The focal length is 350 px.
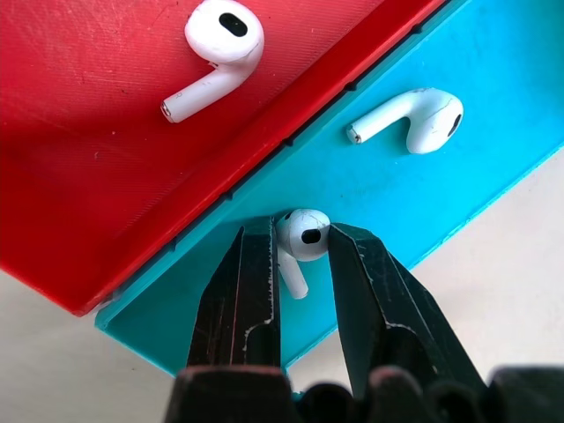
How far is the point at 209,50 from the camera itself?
7.7cm

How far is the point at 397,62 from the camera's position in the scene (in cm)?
7.2

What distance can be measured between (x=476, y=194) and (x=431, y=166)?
0.072ft

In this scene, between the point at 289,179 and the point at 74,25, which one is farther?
the point at 289,179

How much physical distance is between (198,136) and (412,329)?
0.068 metres

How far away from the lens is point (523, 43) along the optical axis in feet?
0.335

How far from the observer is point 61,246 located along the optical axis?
8.2 cm

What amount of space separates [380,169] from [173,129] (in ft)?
0.201

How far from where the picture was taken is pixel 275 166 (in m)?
0.071

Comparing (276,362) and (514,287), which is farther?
(514,287)

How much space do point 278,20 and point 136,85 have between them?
0.126ft

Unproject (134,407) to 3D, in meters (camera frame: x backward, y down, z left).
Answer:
(-0.115, 0.065, 0.048)

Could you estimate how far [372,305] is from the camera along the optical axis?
2.56 inches

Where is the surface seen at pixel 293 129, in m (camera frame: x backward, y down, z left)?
(-0.071, -0.017, -0.003)

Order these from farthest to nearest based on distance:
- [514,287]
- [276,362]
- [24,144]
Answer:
[514,287] > [24,144] > [276,362]

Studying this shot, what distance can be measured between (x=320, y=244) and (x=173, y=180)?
0.044 metres

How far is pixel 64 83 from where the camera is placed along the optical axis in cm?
8.1

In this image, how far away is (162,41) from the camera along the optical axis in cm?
8.2

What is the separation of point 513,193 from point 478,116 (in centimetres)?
3.3

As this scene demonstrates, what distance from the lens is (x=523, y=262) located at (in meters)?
0.133

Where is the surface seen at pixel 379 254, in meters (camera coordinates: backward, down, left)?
(-0.077, 0.010, -0.022)

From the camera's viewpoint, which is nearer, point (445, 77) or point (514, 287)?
point (445, 77)

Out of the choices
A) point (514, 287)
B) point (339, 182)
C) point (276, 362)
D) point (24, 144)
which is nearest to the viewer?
point (276, 362)
